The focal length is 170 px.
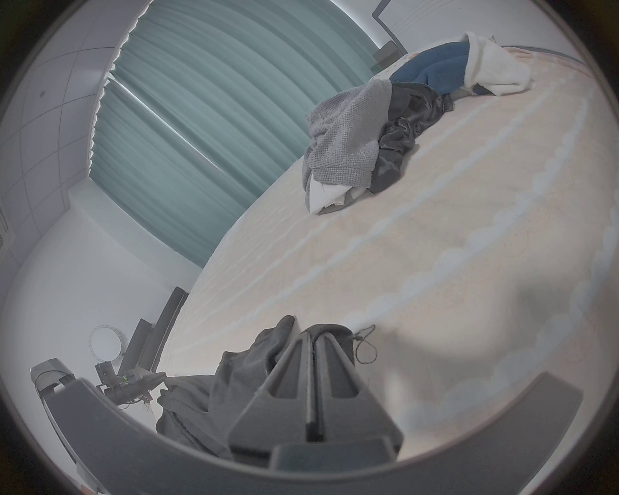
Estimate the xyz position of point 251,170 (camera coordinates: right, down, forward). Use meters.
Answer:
(-0.513, -0.689, 1.367)

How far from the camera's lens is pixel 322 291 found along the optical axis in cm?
16.9

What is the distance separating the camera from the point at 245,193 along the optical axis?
1513 mm

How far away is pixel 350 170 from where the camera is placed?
0.592 feet

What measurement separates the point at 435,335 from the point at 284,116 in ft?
4.837

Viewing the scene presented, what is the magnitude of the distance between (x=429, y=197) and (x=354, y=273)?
4.15 inches

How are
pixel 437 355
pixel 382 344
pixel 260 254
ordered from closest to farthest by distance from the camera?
pixel 437 355 → pixel 382 344 → pixel 260 254

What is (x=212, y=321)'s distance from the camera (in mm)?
358

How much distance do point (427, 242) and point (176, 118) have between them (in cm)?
189.8

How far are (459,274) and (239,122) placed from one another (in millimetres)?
1571

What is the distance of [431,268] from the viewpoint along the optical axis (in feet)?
0.338

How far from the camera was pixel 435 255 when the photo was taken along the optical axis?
10.5 centimetres

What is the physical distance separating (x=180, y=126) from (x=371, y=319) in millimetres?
1882

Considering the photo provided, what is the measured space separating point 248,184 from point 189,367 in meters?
1.479

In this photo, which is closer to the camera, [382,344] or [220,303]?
[382,344]

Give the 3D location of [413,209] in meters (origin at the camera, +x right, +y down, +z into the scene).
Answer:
(0.102, -0.037, 0.144)

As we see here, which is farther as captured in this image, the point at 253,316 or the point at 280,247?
the point at 280,247

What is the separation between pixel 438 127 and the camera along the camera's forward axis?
18.2cm

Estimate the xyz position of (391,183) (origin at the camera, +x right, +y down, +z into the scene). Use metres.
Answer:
(0.104, -0.080, 0.189)

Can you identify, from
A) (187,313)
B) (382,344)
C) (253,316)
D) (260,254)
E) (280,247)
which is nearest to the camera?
(382,344)

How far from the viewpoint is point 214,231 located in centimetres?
183.5

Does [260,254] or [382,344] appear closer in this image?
[382,344]

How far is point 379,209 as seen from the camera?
0.181 metres
